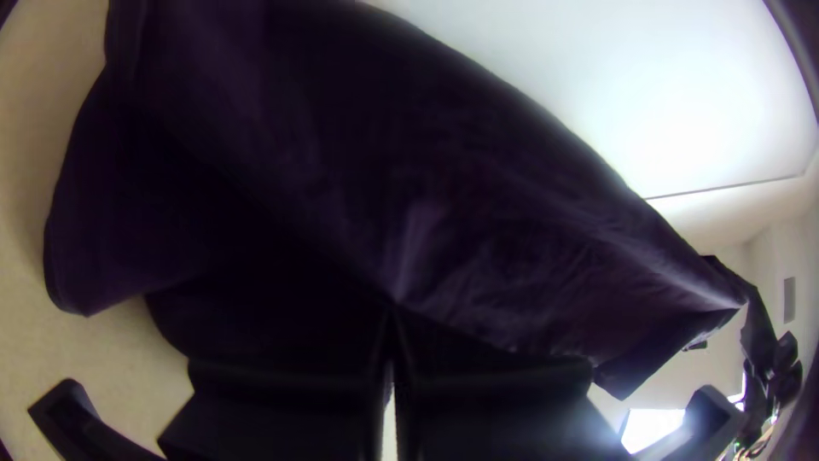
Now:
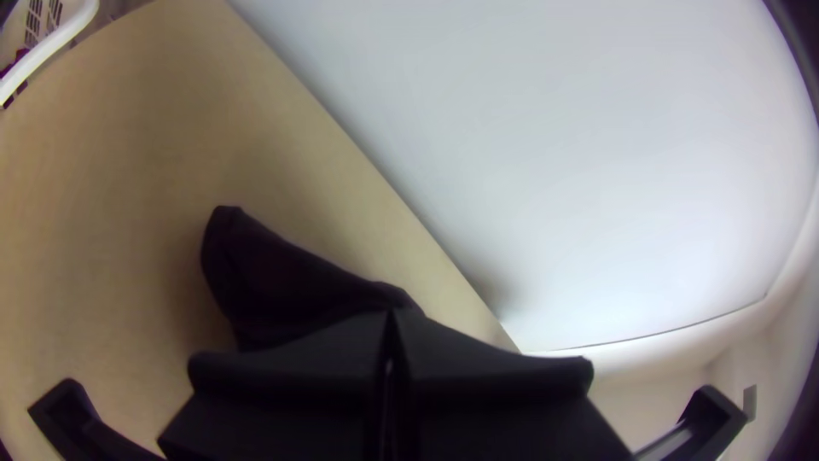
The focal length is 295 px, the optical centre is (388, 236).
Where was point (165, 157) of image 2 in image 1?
out of view
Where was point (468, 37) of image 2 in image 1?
out of view
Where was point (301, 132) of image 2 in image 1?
out of view
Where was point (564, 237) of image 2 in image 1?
[592, 34]
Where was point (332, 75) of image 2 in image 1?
out of view
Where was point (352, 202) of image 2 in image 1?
out of view
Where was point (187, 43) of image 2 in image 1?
out of view
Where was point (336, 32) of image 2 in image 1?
out of view
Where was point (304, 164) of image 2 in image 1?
out of view
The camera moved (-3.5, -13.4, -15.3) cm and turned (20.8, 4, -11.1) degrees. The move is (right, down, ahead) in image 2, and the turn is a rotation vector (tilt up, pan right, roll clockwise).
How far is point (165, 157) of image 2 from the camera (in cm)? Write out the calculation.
Same point in image 1: out of view, so can't triangulate
Depth by eye ≈ 19.5 cm
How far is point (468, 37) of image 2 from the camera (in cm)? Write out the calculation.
Same point in image 1: out of view, so can't triangulate
Depth by eye ≈ 32.8 cm
